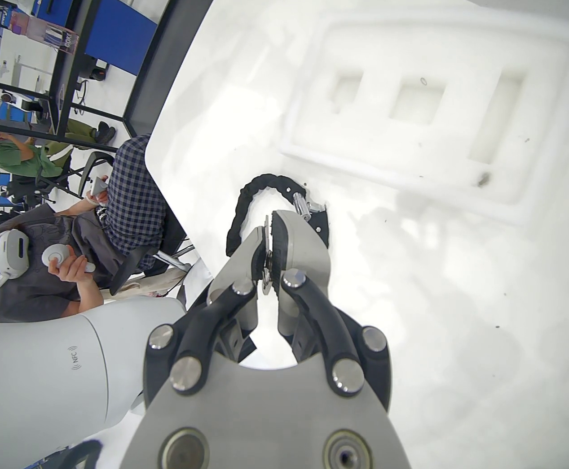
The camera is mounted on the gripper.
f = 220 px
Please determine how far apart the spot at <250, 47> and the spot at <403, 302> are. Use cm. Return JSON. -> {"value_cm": 51.1}
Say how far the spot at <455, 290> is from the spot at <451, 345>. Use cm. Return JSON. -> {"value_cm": 7.1}
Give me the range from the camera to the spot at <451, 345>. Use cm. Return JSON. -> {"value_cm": 26.6}
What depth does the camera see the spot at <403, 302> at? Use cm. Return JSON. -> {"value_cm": 29.3}
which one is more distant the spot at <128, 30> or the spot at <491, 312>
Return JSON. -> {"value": "spot at <128, 30>"}
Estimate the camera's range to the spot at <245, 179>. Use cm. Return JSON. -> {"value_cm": 41.8}
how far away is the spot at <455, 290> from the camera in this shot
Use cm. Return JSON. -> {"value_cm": 26.1}
